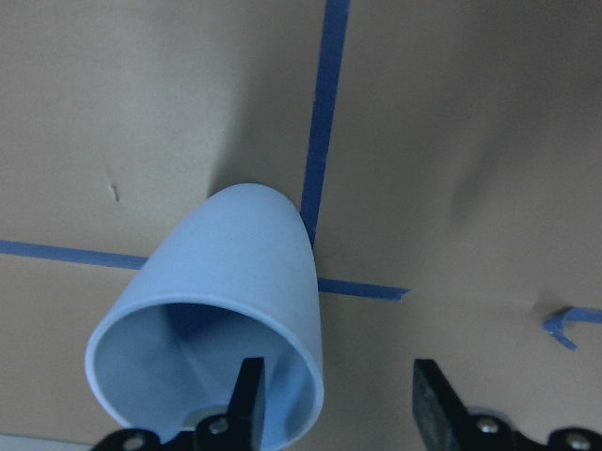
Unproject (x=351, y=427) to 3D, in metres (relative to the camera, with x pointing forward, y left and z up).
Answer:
(0.318, -0.035, -0.146)

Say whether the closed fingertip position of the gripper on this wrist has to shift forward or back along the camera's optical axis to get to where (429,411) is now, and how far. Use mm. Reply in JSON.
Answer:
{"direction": "back", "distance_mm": 24}

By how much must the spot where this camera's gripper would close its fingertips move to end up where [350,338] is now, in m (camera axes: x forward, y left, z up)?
(0.113, -0.017, -0.012)

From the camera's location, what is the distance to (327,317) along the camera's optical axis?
0.265 meters

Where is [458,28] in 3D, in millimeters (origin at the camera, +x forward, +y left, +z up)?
(180, -64, 82)

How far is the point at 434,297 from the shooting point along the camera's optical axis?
253 millimetres

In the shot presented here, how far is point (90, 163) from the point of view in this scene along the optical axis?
22.0cm

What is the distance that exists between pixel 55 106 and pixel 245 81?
0.303 ft

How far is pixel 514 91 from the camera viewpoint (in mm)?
192

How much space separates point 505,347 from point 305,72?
205mm

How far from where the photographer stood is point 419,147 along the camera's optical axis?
207 millimetres

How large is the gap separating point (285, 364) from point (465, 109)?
0.137m

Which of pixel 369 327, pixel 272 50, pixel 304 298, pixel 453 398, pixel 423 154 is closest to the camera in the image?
pixel 453 398

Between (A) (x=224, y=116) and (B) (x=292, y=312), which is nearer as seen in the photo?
(B) (x=292, y=312)

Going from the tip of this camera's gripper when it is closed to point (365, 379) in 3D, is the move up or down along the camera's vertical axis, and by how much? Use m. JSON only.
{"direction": "down", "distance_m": 0.044}

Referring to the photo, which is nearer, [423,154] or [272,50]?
[272,50]

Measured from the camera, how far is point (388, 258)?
241 millimetres

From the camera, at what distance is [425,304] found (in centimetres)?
25.6

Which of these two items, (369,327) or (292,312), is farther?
(369,327)

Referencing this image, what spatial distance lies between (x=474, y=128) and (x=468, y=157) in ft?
0.047

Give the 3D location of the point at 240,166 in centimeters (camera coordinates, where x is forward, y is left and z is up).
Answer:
(21.7, 3.1, 3.0)

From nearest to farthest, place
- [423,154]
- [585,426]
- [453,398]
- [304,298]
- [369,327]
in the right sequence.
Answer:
[453,398], [304,298], [423,154], [369,327], [585,426]

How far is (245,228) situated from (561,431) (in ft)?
0.376

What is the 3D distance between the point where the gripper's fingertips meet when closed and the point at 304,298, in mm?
36

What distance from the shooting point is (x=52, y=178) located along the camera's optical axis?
0.226 m

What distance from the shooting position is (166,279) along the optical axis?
0.129m
